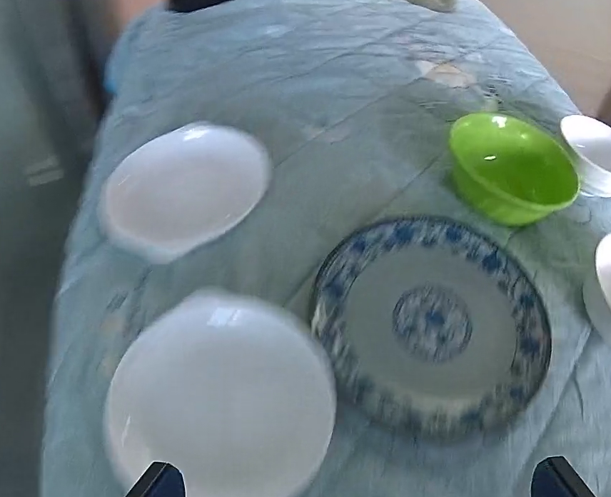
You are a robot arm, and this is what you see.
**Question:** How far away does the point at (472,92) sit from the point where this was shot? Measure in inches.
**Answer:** 20.1 inches

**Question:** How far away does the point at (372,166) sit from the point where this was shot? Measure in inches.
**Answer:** 16.3 inches

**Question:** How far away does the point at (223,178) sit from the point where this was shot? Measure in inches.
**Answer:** 15.9 inches

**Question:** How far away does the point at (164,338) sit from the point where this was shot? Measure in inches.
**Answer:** 12.1 inches

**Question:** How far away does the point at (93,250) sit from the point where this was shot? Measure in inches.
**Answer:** 14.1 inches

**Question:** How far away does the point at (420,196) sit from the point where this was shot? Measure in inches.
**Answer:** 15.5 inches

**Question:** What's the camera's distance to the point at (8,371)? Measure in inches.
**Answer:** 27.3 inches

